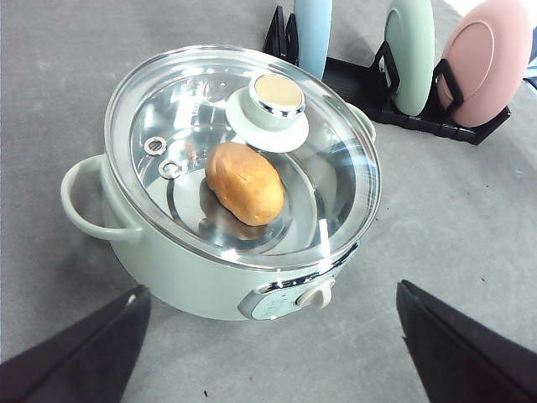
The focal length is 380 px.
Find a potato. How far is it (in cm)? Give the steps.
Position in the image: (245, 182)
Edge pixels: (212, 150), (277, 215)
Apparent span = √((277 − 212)² + (215 − 150)²) = 92 px
Physical span ≈ 9.0 cm
Depth = focal length × physical span ÷ apparent span = 380 × 9.0 ÷ 92 = 37.2 cm
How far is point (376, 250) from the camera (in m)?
0.493
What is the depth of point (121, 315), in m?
0.103
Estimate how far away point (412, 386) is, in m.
0.409
